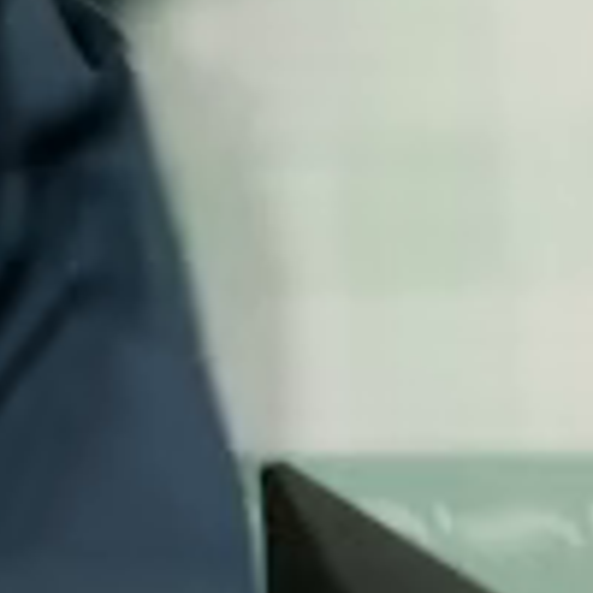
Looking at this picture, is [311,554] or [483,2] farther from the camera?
[483,2]

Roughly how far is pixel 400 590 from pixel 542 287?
0.607ft

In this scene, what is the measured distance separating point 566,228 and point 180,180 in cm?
9.9

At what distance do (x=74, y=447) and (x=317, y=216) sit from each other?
94 mm

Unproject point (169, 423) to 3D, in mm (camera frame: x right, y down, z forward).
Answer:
(-34, 34, 363)

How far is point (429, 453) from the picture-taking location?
349mm

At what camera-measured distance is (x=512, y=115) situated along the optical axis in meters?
0.324

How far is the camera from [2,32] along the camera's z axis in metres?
0.333

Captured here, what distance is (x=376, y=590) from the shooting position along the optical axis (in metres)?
0.154

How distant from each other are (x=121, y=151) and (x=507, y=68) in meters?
0.099

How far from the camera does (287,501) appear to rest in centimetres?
18.2

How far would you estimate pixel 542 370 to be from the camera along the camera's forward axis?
33.4 cm

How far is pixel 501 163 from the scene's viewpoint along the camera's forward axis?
32.7cm

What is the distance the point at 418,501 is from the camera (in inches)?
13.86

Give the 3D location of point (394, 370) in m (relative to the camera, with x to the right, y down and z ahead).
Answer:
(0.023, 0.018, 0.342)

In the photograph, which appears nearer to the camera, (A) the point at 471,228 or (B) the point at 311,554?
(B) the point at 311,554

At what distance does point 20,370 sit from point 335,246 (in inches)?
3.72

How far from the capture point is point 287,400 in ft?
1.156

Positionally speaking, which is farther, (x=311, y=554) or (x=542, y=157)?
(x=542, y=157)

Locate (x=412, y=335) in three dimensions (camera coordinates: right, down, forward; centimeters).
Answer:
(2.8, 0.9, 34.1)
